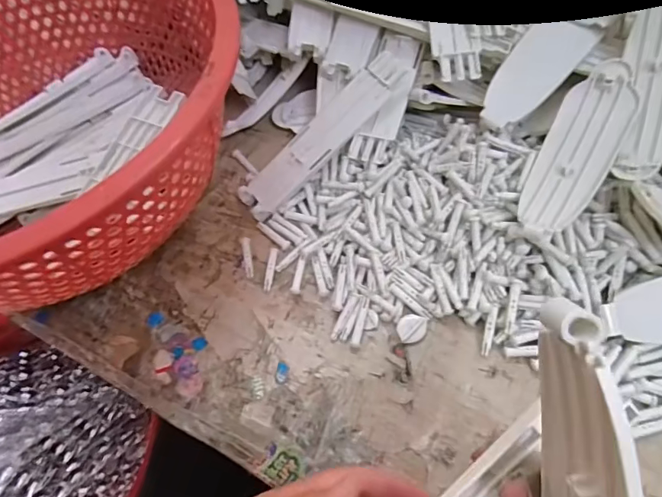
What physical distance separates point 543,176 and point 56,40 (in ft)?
1.718

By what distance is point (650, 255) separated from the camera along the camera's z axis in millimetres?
329

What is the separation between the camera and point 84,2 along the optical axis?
500 mm

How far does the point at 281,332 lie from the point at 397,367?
0.092 metres

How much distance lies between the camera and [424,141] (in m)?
0.418

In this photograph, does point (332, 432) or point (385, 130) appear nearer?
point (332, 432)

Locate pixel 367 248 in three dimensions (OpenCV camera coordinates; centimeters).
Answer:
(3.0, 0.0, 37.9)

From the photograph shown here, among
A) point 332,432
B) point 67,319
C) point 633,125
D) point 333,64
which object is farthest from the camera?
point 333,64

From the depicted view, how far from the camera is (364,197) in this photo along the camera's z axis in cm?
40.4

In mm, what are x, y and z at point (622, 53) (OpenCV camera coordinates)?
(232, -155, 375)

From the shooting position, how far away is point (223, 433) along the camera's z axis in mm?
327

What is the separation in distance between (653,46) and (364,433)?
0.362 meters

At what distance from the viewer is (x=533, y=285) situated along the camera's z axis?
0.339 m

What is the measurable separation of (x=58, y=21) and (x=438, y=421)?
1.818 feet

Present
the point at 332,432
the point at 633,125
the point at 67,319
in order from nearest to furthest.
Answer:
the point at 332,432 < the point at 633,125 < the point at 67,319

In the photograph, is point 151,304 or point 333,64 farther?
point 333,64

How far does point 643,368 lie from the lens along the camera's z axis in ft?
1.032

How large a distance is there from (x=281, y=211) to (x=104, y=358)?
0.185m

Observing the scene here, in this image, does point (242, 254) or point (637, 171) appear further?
point (242, 254)

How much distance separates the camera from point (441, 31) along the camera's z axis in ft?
1.292

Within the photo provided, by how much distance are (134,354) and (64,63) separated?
37.3cm

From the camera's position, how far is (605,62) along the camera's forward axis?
37.8 cm

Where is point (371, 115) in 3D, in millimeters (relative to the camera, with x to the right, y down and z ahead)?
(36, -118, 416)
